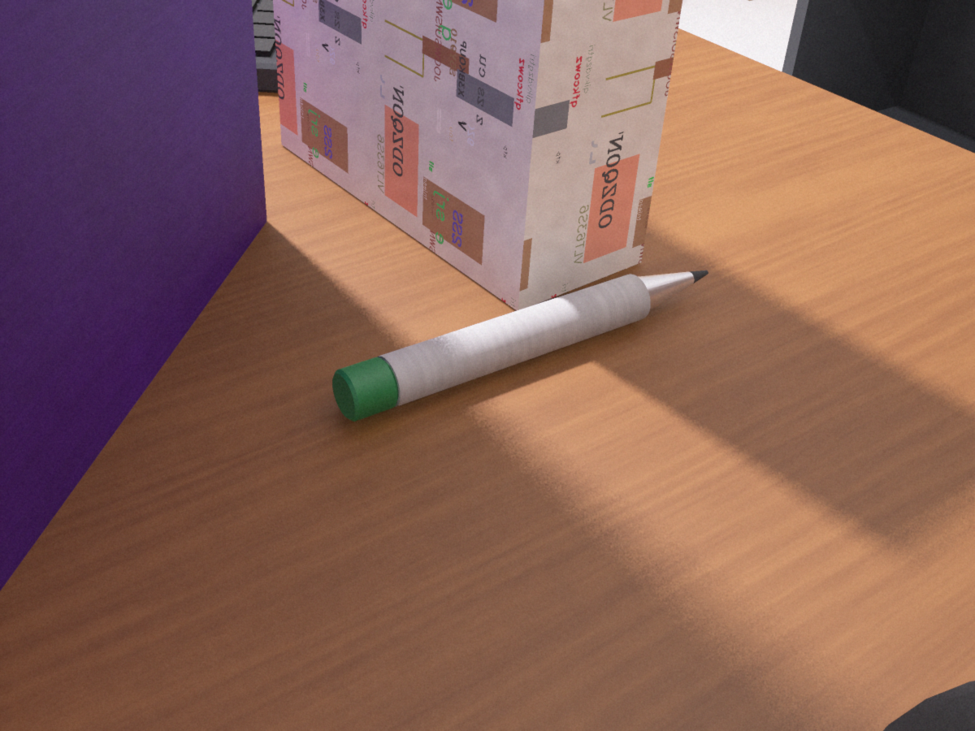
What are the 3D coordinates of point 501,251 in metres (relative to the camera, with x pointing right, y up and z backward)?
(0.005, 0.038, -0.362)

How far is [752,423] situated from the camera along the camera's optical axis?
325 millimetres

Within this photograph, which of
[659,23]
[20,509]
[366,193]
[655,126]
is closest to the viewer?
[20,509]

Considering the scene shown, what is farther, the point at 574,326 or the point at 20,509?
the point at 574,326

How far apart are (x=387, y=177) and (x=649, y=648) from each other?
215 millimetres

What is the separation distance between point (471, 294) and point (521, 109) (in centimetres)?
7.1

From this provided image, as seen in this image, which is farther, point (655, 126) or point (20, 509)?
point (655, 126)

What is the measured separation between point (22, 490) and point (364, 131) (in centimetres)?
19.7

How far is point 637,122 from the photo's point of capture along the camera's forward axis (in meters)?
0.36

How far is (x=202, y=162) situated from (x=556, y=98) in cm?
11.1

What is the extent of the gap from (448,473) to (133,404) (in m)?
0.09

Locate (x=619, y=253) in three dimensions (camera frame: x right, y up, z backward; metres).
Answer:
(0.047, 0.040, -0.387)

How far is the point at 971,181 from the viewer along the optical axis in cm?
47.2

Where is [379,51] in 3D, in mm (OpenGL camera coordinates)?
(-38, 109, -380)

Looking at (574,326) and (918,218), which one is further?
(918,218)

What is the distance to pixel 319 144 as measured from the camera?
0.44 m

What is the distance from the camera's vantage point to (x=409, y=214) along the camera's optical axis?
15.74 inches

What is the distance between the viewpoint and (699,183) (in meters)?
0.46

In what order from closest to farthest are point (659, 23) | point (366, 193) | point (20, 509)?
point (20, 509) → point (659, 23) → point (366, 193)

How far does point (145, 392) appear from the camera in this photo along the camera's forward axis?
0.32m

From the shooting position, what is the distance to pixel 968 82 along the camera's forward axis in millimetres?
1427

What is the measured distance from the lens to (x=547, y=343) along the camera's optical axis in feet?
1.11

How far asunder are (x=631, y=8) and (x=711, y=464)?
139 mm
